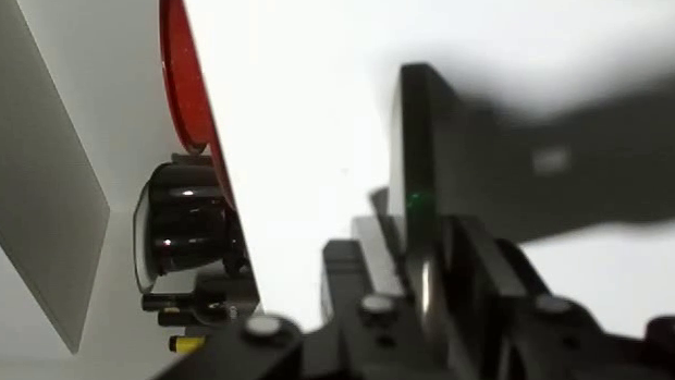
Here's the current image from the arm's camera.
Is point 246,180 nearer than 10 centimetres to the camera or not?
No
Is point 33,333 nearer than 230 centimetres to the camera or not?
Yes
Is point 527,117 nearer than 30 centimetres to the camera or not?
Yes
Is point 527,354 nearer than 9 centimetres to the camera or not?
No
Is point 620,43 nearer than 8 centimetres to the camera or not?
No
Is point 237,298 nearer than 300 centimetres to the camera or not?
Yes
